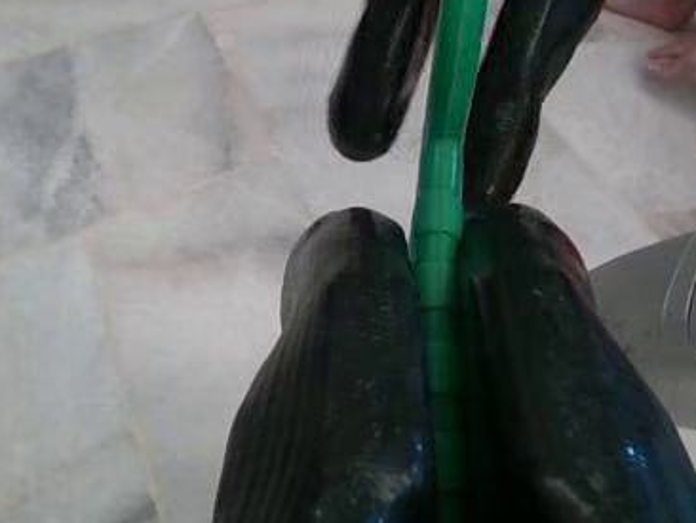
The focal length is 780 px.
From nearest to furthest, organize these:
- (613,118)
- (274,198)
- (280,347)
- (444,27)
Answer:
(280,347) < (444,27) < (274,198) < (613,118)

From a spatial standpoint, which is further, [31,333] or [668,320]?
[31,333]

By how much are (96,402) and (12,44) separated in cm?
46.0

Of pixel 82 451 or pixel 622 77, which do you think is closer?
pixel 82 451

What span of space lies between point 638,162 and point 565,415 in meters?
1.128

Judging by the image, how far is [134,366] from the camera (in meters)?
0.825

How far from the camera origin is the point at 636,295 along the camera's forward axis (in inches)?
13.25

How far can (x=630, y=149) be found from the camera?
110.8cm

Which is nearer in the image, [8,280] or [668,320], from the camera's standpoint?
[668,320]

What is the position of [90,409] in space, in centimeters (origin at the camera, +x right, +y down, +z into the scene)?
(-25.9, 14.8, 80.0)

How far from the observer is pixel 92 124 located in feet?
3.023

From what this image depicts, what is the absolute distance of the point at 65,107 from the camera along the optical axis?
92.4cm

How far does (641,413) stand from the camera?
2.45 inches

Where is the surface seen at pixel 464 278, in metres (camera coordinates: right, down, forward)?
(0.012, 0.002, 0.077)

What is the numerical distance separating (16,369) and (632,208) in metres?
0.799

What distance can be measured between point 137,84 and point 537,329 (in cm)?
95.6

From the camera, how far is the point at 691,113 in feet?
3.836

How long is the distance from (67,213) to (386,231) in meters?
0.856

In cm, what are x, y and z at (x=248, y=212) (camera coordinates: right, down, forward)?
(-11.7, -5.9, 91.7)

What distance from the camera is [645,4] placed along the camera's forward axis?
4.022ft

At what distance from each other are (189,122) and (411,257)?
0.902 m

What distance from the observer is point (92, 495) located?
770 millimetres

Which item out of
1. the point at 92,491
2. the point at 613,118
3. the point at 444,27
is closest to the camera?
the point at 444,27
